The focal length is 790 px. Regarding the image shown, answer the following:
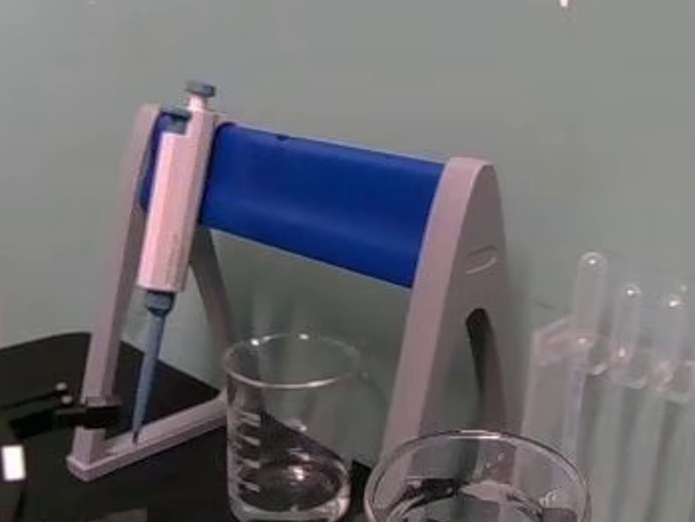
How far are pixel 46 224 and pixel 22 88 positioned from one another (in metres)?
0.152

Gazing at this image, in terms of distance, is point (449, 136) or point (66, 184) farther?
point (66, 184)

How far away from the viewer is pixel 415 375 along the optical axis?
0.407 m

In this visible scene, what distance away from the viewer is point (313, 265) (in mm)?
634

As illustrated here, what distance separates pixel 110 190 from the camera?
2.730ft

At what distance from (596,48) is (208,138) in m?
0.248

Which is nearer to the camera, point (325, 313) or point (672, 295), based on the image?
point (672, 295)

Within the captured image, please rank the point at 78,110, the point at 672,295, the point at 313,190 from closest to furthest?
the point at 672,295 < the point at 313,190 < the point at 78,110

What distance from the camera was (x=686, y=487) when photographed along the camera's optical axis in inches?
17.15

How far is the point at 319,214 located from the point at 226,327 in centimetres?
23.8

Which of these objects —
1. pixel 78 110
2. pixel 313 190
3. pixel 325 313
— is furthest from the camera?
pixel 78 110

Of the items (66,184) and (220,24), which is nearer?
(220,24)

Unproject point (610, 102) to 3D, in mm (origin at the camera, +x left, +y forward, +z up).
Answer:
(-147, 430, 89)

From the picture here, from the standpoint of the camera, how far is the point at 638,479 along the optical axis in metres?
0.456

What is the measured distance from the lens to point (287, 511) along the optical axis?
53.2 cm

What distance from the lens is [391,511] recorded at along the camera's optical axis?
0.514 feet

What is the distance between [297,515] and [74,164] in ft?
1.654

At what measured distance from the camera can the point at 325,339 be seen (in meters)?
0.580

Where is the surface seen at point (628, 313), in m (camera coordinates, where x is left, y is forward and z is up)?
(-0.143, 0.386, -0.027)

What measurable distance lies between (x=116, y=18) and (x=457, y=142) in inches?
16.03

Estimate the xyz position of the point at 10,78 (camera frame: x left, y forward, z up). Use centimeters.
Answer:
(37.6, 93.3, 20.5)

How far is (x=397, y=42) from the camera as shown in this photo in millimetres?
530

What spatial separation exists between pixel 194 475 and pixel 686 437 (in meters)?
0.366
